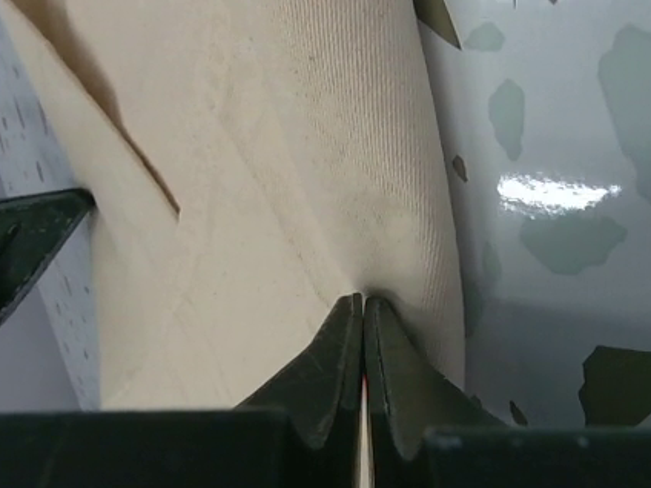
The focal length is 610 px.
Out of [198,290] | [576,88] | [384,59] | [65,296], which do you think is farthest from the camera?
[65,296]

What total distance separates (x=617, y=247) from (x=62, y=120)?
29.0cm

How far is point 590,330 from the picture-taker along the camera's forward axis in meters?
0.11

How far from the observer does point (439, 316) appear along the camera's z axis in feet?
0.42

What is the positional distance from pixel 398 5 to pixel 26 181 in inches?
19.66

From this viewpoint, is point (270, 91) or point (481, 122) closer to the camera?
point (481, 122)

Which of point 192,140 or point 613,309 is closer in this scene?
point 613,309

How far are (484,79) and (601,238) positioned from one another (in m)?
0.04

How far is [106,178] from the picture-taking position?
0.983ft

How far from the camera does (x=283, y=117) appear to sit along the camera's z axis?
142mm

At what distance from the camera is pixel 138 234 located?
0.29m

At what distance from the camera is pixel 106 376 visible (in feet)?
1.17

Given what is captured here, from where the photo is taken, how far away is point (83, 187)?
13.63 inches

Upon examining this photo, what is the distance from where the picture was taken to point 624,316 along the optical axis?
99mm

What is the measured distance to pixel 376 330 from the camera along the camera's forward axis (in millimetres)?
116

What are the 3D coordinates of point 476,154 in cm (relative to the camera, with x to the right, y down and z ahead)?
(2.9, -1.7, 11.4)

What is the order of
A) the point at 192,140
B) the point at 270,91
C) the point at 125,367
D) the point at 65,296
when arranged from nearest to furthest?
the point at 270,91 → the point at 192,140 → the point at 125,367 → the point at 65,296

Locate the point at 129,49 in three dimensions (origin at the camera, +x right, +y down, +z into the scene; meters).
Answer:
(-0.073, -0.073, 0.229)

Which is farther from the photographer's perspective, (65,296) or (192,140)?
(65,296)

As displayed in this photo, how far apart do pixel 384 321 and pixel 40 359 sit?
0.79 metres

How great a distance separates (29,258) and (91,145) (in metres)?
0.09

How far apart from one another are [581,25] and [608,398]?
0.07m

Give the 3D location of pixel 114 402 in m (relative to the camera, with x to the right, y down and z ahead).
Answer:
(-0.119, 0.090, 0.350)
